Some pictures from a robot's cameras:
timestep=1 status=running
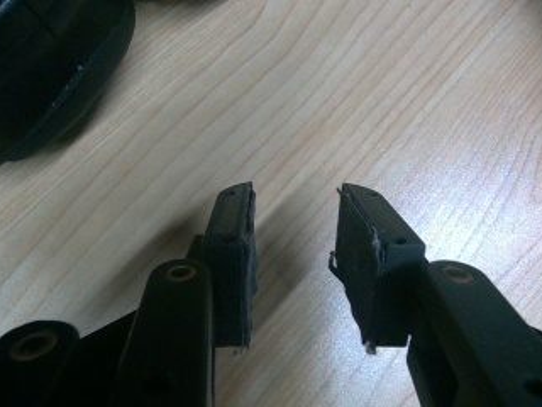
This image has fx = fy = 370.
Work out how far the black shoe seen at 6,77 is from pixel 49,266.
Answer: I'd say 6.4 centimeters.
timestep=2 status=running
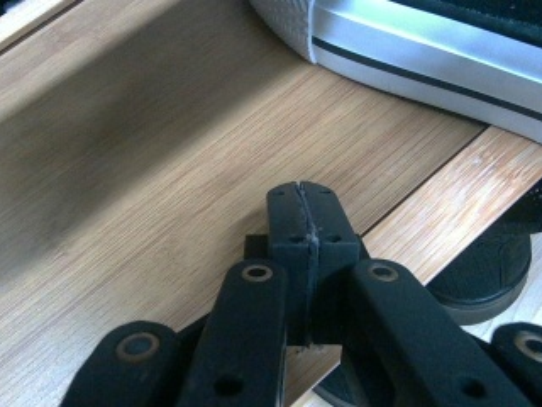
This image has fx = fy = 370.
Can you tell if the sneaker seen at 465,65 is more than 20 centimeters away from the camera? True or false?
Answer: false
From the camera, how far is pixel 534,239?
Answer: About 27.3 centimeters from the camera.
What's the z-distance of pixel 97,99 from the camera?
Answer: Looks like 15.5 centimeters.
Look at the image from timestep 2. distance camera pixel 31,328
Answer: Around 11.7 centimeters.
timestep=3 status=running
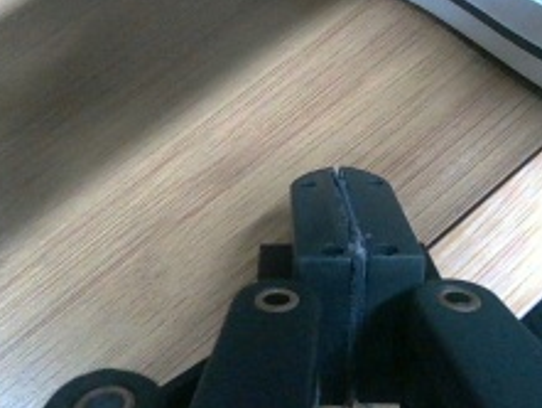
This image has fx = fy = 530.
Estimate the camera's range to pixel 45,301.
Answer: I'd say 12.2 centimeters.
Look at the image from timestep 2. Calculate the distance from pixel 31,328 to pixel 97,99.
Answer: They're about 9.3 centimeters apart.
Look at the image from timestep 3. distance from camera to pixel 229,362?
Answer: It's 6.1 centimeters away.
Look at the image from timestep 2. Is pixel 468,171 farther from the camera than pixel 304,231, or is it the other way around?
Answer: Pixel 468,171 is more distant.
